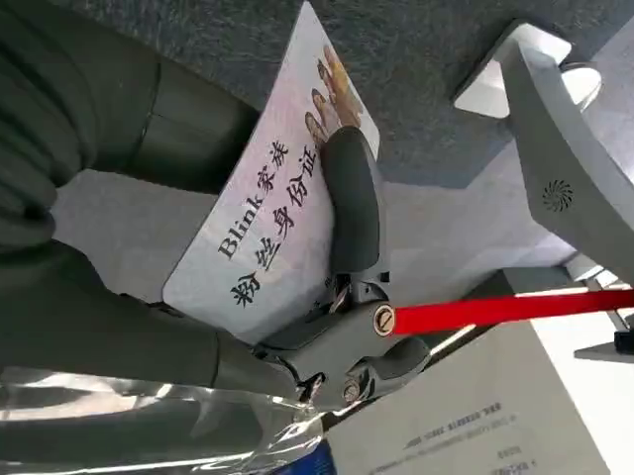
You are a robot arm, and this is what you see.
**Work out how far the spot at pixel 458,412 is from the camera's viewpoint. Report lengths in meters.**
3.189

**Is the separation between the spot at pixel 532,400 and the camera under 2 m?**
No.

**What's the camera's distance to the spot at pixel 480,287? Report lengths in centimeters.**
321.4

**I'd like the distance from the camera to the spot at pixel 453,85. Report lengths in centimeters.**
139.2

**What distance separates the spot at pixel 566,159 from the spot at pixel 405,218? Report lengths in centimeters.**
101.0

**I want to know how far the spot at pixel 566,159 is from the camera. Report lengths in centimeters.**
109.6

